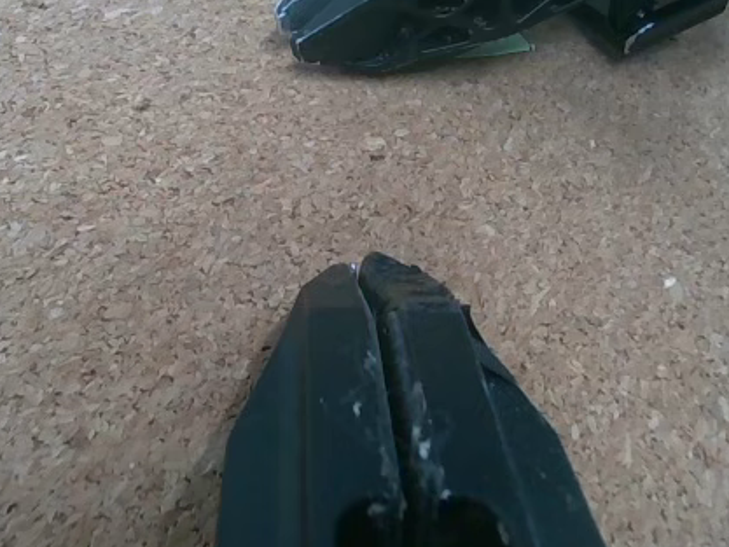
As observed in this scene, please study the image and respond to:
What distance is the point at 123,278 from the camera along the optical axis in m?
0.099

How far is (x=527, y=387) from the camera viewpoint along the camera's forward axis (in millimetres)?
105

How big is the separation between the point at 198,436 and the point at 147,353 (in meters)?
0.014

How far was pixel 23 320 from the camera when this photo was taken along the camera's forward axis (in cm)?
9.2

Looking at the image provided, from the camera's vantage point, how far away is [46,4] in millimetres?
131

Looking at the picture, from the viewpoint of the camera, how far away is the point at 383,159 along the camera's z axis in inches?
4.98

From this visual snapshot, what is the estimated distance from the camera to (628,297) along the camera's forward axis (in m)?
0.121

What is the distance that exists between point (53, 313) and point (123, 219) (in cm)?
1.9

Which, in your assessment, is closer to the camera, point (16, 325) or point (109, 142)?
point (16, 325)

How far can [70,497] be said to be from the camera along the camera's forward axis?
0.081 meters

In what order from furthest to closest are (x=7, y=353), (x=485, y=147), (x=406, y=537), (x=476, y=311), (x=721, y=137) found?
(x=721, y=137)
(x=485, y=147)
(x=476, y=311)
(x=7, y=353)
(x=406, y=537)

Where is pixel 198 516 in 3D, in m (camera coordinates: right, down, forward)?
(-0.020, 0.029, 0.084)

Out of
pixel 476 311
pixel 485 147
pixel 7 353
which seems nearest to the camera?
pixel 7 353

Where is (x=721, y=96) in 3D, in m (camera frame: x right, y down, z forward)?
(0.084, -0.042, 0.167)

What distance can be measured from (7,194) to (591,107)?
0.118m

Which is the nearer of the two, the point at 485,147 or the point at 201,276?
the point at 201,276

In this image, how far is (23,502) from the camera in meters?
0.079

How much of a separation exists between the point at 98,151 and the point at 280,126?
0.108 feet

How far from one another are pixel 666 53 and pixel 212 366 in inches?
5.57

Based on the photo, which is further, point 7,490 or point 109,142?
point 109,142

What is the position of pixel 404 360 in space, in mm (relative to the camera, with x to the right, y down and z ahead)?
(4, 9, 71)

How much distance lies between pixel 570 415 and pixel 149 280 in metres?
0.065

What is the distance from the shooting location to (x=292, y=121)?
127 millimetres
